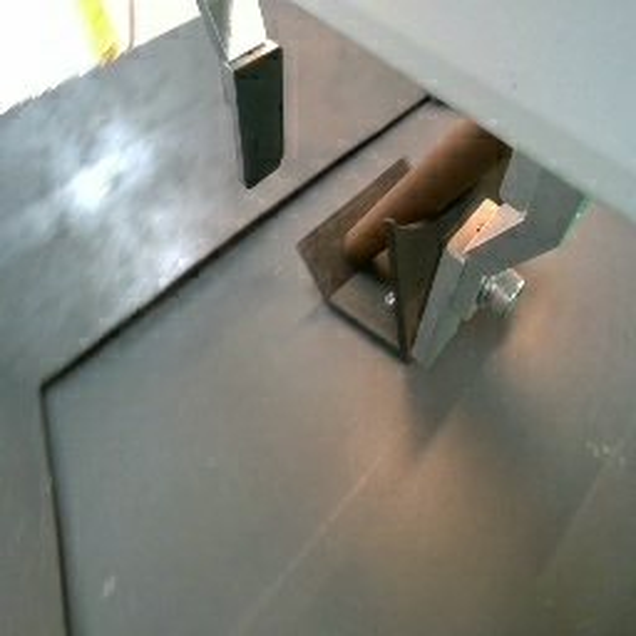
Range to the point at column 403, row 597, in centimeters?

It's 16.3 cm away.

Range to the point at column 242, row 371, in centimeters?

It's 28.0 cm away.

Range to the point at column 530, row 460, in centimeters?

It's 18.4 cm away.

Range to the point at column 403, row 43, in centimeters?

It's 7.6 cm away.

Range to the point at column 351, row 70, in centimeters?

It's 48.5 cm away.

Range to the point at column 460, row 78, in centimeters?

It's 7.0 cm away.

